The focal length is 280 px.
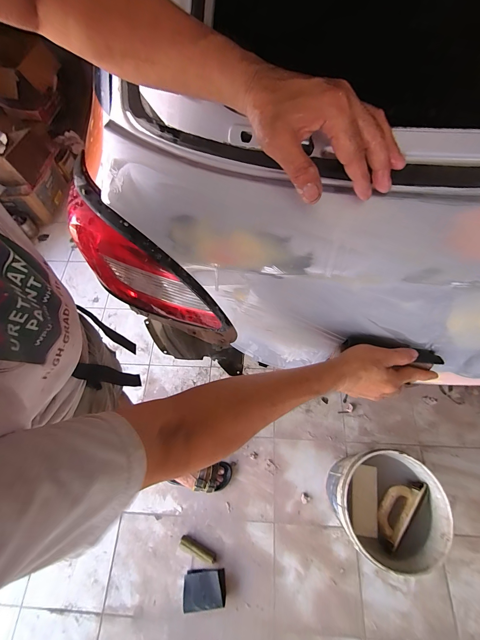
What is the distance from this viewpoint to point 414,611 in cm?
92.0

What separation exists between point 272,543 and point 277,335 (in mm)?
975

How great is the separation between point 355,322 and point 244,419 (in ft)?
0.686

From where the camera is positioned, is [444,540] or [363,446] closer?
[444,540]

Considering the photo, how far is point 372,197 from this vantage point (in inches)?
12.11

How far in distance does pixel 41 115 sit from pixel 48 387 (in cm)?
221.1

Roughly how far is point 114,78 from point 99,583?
1413 mm

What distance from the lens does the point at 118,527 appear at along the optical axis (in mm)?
1044

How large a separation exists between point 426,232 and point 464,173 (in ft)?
0.217

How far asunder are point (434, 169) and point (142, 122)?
0.350 m

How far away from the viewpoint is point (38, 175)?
5.015ft

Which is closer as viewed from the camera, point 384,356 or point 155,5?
point 155,5

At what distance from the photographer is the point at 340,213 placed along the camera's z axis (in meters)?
0.317

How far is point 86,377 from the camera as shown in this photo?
1.652 ft

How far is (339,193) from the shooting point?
313 millimetres

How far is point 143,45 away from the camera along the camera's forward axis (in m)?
0.258

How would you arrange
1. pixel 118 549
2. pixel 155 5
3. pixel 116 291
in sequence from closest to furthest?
pixel 155 5 < pixel 116 291 < pixel 118 549

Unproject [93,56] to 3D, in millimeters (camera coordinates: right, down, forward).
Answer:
(-149, -268, 282)

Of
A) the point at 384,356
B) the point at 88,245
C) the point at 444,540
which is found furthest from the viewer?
the point at 444,540

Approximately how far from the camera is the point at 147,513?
41.83 inches

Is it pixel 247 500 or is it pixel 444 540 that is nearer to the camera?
pixel 444 540

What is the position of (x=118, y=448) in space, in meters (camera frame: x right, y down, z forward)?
(-0.095, 0.101, 0.217)

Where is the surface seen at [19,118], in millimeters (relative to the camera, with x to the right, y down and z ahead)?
(-1374, -1250, 1724)
